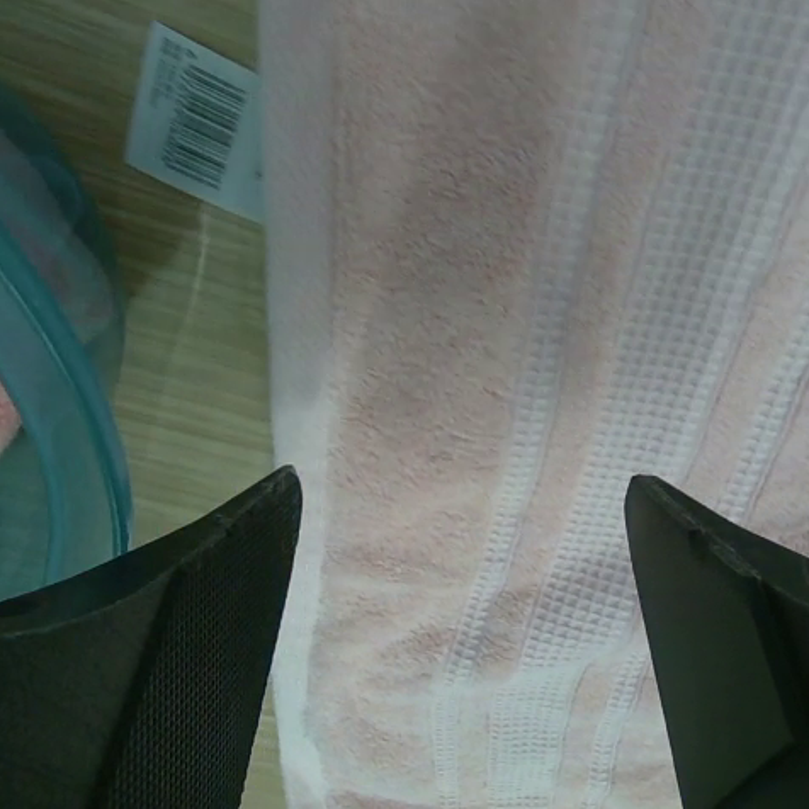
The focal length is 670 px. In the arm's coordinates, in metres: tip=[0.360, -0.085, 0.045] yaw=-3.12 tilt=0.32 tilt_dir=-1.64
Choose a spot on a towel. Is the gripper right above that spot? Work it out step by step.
Towel: at (597, 238)
Spot straight below the gripper: (466, 408)
Offset right in the image: about 0.030 m
Offset up in the image: about 0.046 m
Image right, in the arm's axes = (cos(yaw), sin(yaw)) = (cos(-3.12), sin(-3.12)) = (-1.000, -0.022)
Image up, in the arm's axes = (-sin(yaw), cos(yaw)) = (0.022, -1.000)
Move = offset right * image right + offset up * image up = 0.030 * (-1.000, -0.022) + 0.046 * (0.022, -1.000) = (-0.029, -0.047) m
Target = tip + move = (0.360, -0.085) + (-0.029, -0.047) = (0.331, -0.132) m
Length of the move = sqrt((-0.029)^2 + (-0.047)^2) = 0.055 m
Lined up (within 0.02 m)? 0.055 >= 0.02, so no
